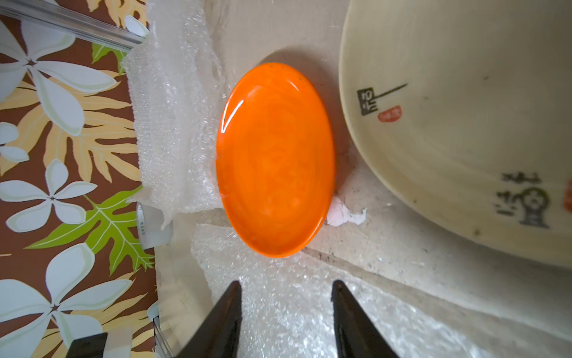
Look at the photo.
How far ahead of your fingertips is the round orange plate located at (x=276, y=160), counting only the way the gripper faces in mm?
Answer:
Approx. 107 mm
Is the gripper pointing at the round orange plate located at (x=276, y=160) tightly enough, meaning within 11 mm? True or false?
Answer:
False
